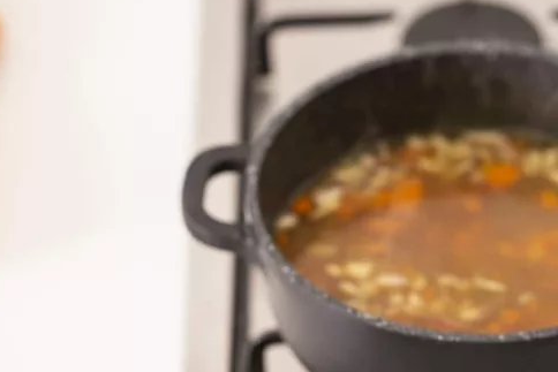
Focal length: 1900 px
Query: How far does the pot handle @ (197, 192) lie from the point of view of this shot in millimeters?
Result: 920 millimeters
